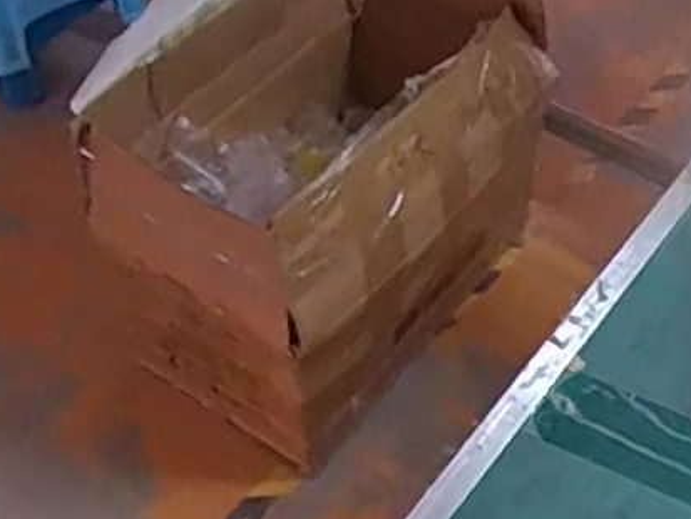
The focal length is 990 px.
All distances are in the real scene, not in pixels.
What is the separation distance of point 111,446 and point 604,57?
4.538 feet

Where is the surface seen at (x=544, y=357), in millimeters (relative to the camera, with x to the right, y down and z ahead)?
(132, 65, 650)

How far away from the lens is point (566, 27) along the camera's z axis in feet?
7.28

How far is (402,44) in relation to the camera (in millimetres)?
1682

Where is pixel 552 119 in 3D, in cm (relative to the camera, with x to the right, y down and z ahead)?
(40.1, -27.0, 189.2)

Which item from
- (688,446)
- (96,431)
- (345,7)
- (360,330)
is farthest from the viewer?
(345,7)

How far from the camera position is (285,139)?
162.0 cm

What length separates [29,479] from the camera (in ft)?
4.76

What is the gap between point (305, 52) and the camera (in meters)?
1.61

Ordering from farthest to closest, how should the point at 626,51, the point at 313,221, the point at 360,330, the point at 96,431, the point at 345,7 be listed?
1. the point at 626,51
2. the point at 345,7
3. the point at 96,431
4. the point at 360,330
5. the point at 313,221

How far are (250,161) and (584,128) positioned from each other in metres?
0.73

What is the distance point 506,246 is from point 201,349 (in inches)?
22.93

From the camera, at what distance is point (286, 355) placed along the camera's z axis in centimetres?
124.1

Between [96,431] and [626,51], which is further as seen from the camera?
[626,51]

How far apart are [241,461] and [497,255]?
57.0 cm

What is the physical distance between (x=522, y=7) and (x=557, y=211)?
18.57 inches

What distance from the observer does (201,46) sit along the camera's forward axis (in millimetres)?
1454

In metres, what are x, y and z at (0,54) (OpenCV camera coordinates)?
(-0.726, -0.432, 2.086)

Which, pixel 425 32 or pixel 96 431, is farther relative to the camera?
pixel 425 32

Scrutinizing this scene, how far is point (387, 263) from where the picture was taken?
4.252 ft

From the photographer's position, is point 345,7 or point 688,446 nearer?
point 688,446

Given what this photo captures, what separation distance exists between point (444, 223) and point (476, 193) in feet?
0.35

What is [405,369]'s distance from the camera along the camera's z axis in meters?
1.53
